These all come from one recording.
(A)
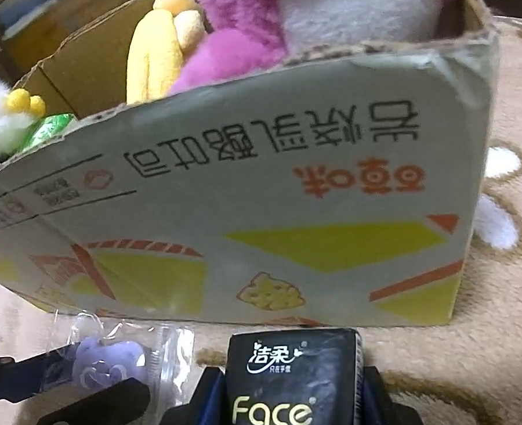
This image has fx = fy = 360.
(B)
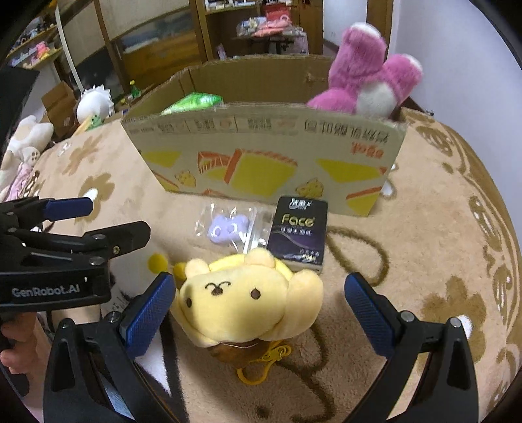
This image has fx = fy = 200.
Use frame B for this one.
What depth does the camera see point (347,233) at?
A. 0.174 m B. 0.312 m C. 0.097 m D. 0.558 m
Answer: A.
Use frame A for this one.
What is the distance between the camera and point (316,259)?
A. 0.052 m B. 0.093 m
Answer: B.
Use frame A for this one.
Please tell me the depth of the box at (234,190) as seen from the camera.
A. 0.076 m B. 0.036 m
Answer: A.
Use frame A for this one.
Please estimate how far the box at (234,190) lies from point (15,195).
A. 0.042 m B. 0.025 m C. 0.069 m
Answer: C.
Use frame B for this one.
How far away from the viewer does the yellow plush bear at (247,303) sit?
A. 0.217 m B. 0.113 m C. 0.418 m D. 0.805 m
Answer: B.
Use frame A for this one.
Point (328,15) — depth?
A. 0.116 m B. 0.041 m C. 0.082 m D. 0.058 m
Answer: D.
